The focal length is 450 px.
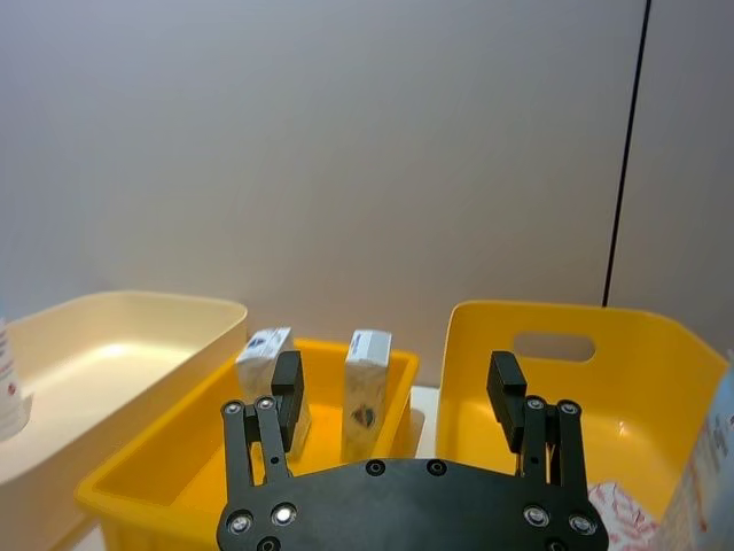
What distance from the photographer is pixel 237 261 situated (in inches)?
21.72

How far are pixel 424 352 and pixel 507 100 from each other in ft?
0.915

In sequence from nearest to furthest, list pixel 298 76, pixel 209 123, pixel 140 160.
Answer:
1. pixel 298 76
2. pixel 209 123
3. pixel 140 160

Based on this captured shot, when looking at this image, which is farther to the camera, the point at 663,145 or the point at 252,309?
the point at 252,309

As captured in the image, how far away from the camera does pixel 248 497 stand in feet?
0.370

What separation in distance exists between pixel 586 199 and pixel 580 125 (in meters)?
0.068

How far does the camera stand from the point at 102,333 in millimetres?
603

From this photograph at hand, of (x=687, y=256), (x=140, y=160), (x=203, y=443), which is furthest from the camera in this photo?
(x=140, y=160)

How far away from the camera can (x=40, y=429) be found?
0.445 m

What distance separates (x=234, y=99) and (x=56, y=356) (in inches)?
15.06

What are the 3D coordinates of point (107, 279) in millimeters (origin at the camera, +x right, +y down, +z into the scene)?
(-363, 5, 621)

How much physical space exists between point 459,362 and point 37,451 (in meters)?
0.409

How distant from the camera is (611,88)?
39.4 cm

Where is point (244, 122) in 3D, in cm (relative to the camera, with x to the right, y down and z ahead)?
(-13.7, -17.0, 49.7)

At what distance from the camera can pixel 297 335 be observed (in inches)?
22.06

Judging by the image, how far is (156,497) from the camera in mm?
329

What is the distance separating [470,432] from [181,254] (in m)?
0.405

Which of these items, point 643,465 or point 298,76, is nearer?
point 643,465

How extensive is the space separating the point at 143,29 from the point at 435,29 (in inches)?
12.80

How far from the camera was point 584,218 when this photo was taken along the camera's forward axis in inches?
16.94

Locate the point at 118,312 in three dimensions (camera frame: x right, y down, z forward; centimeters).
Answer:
(-33.9, 5.0, 60.8)

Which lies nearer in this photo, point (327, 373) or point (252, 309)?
point (327, 373)

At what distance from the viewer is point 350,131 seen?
0.468m
